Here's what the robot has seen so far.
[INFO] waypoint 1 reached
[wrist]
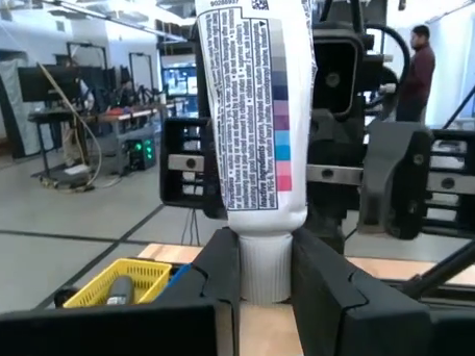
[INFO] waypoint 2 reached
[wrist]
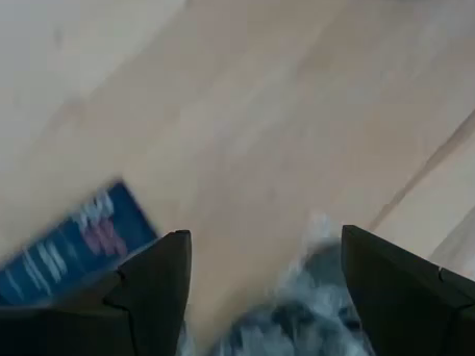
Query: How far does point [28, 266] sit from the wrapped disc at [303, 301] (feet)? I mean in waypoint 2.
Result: 0.5 feet
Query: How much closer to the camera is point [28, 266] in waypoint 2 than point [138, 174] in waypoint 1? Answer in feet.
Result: 14.3 feet
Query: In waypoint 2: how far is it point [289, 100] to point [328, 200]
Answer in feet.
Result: 0.2 feet
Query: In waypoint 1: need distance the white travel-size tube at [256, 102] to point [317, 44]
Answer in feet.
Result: 0.4 feet
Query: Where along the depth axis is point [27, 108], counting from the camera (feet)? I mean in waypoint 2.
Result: 0.7 feet
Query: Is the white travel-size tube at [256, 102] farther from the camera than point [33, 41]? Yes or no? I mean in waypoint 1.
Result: no
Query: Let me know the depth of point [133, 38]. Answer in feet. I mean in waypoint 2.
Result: 0.7 feet
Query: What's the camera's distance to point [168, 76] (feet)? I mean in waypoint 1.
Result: 17.4 feet
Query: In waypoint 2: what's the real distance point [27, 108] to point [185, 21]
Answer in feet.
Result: 0.4 feet
